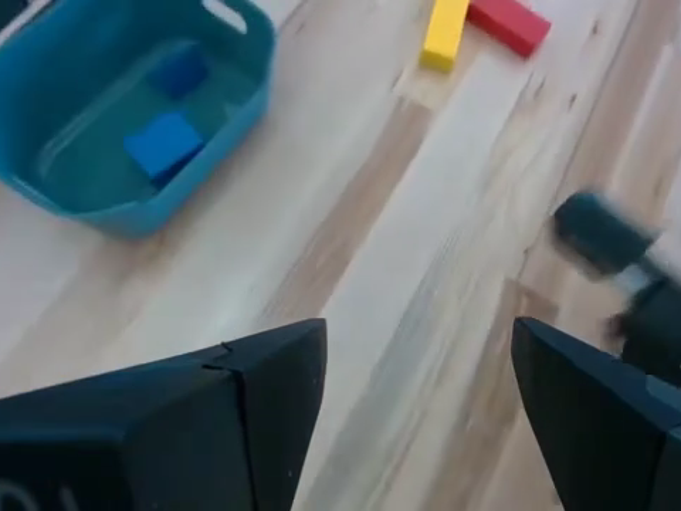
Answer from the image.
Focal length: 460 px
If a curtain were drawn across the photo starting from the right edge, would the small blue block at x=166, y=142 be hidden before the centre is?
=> No.
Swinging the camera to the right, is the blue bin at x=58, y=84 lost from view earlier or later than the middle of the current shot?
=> Earlier.
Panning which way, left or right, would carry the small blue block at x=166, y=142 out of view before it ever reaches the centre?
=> Right.
